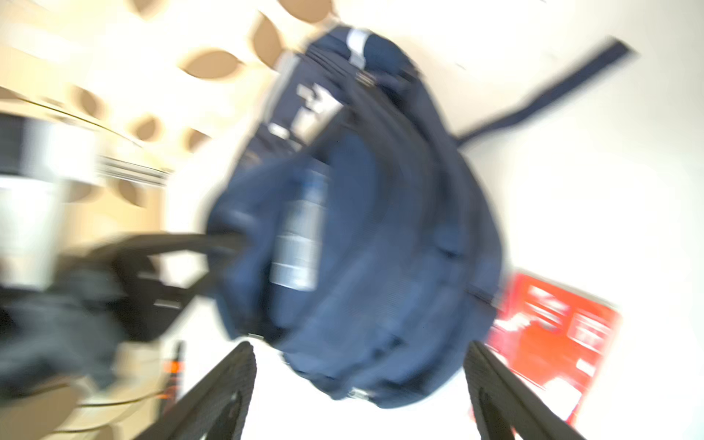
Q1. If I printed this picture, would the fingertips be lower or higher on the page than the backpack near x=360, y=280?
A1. The fingertips are lower in the picture.

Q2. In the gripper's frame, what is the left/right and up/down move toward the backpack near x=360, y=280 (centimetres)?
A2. You'd move 0.4 cm right and 4.9 cm down.

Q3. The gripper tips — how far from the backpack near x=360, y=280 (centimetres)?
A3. Something like 11.3 cm.

